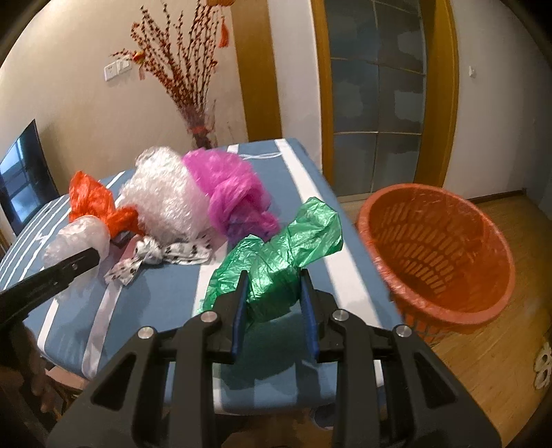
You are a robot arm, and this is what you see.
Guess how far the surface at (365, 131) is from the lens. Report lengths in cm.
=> 126.0 cm
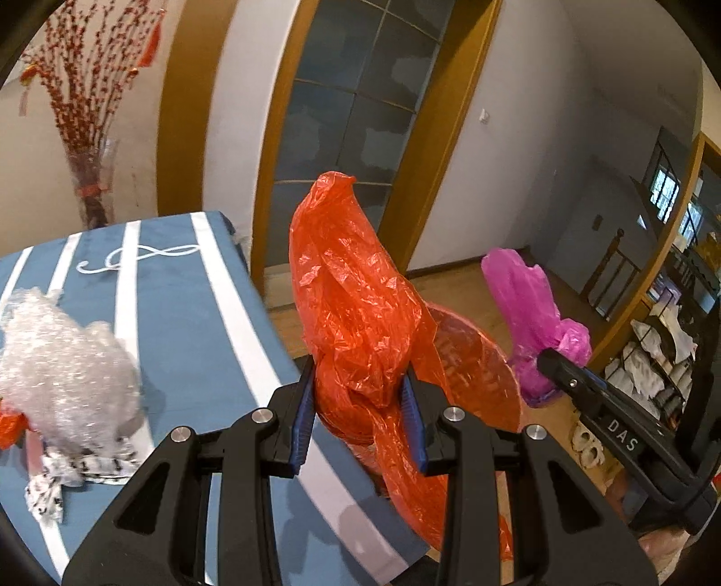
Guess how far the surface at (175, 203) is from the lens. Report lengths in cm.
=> 72.1 cm
